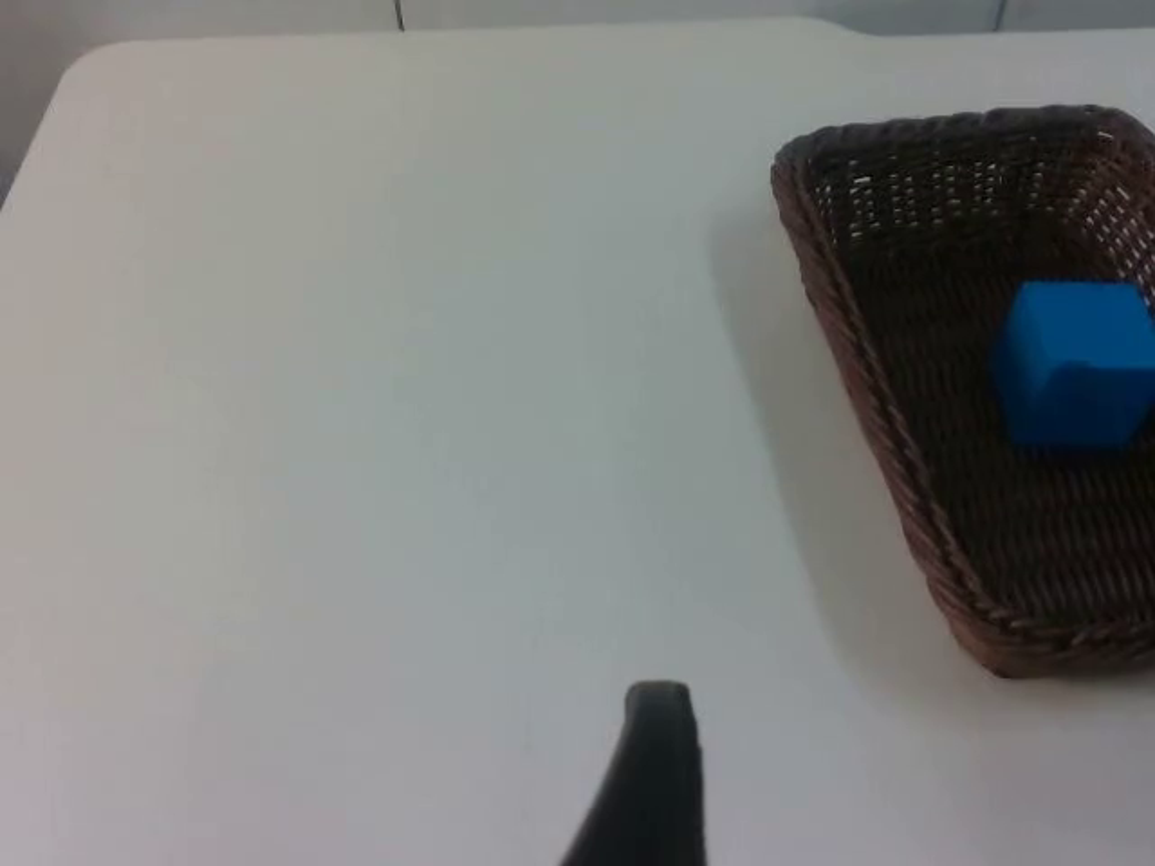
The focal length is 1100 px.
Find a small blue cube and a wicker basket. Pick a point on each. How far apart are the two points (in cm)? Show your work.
Small blue cube: at (1072, 365), depth: about 44.8 cm
Wicker basket: at (921, 221), depth: about 56.7 cm
Gap in the image plane: about 8.7 cm
Depth gap = 56.7 - 44.8 = 11.9 cm
Distance = sqrt(gap in the image plane^2 + depth gap^2) = sqrt(8.7^2 + 11.9^2) = 14.7 cm
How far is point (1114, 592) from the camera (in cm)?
44.4
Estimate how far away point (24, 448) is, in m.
0.52
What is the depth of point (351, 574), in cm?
46.8
